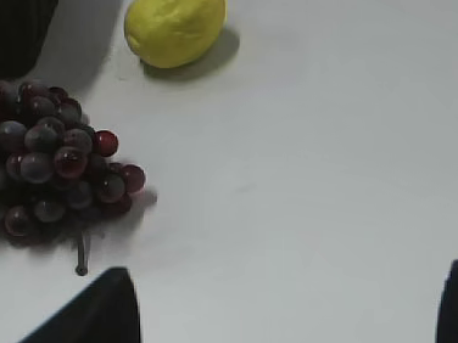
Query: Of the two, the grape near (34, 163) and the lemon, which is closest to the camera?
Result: The grape.
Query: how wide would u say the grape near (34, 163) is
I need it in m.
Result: 0.016 m.
